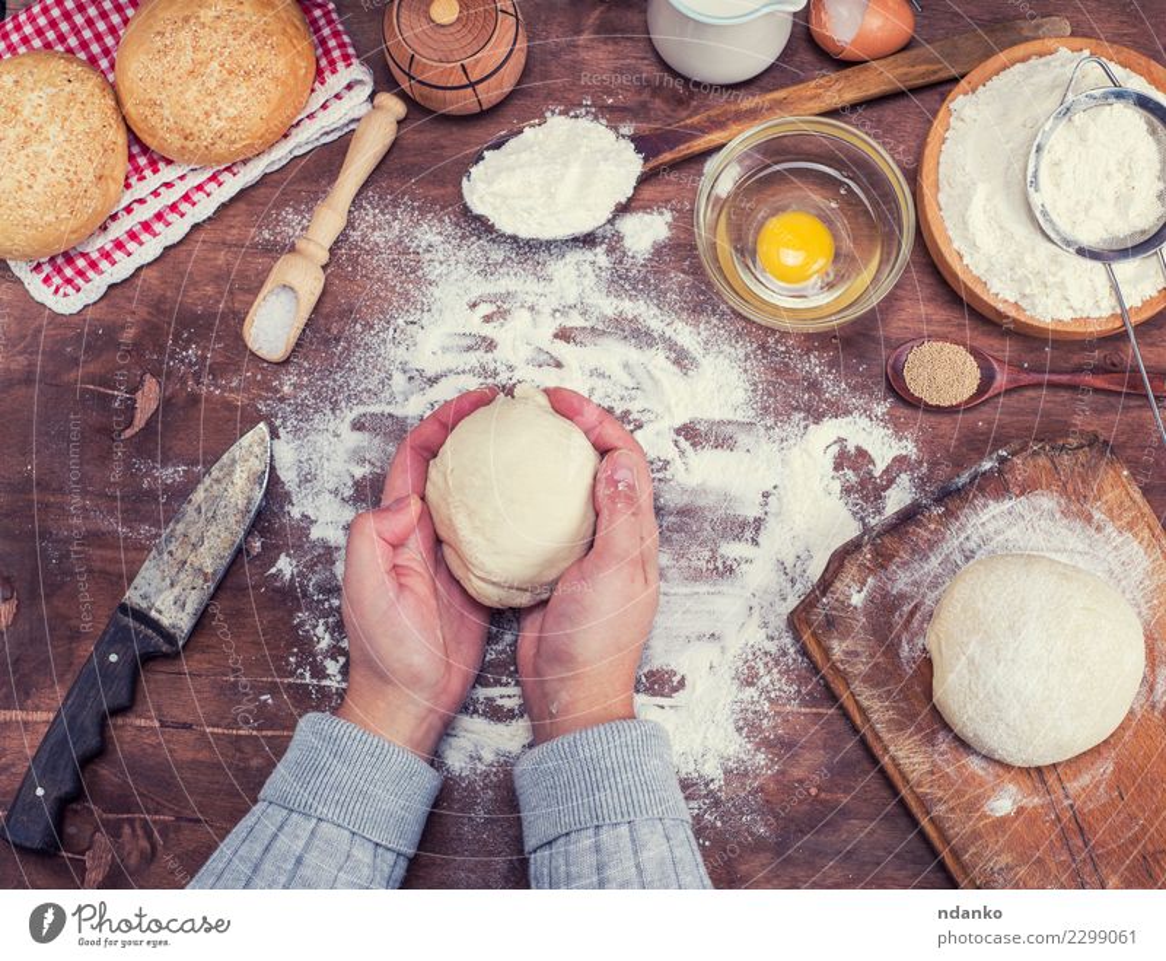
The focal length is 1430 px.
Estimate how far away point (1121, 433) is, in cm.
79.5
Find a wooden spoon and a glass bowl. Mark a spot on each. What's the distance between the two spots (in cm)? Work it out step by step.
Wooden spoon: pixel (830, 91), depth ≈ 79.0 cm
Glass bowl: pixel (800, 190), depth ≈ 82.1 cm
Offset in the image plane ≈ 5.0 cm
Depth offset = 82.1 - 79.0 = 3.1 cm
Distance = √(offset in the image plane² + depth offset²) = √(5.0² + 3.1²) = 5.9 cm
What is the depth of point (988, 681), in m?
0.743
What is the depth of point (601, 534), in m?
0.767
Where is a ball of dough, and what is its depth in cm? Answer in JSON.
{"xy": [1032, 656], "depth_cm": 74.0}
